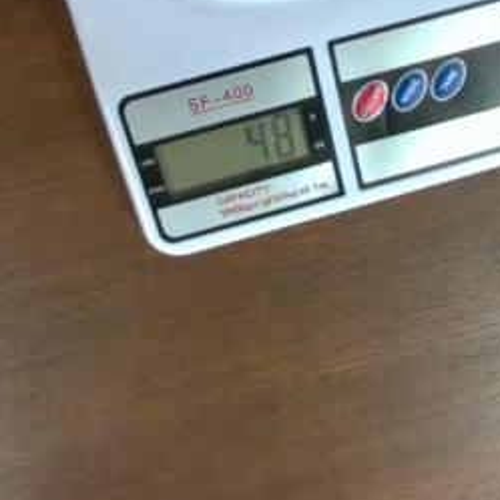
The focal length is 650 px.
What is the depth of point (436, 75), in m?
0.230
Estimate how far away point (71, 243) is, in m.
0.247
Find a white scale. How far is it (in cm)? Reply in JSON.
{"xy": [330, 97], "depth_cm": 22.7}
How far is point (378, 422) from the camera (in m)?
0.274
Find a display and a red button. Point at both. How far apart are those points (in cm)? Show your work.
Display: at (262, 145), depth ≈ 22.9 cm
Red button: at (374, 95), depth ≈ 22.9 cm
Gap in the image plane ≈ 4.3 cm
Depth gap = 22.9 - 22.9 = 0.0 cm
Distance = √(gap in the image plane² + depth gap²) = √(4.3² + 0.0²) = 4.3 cm
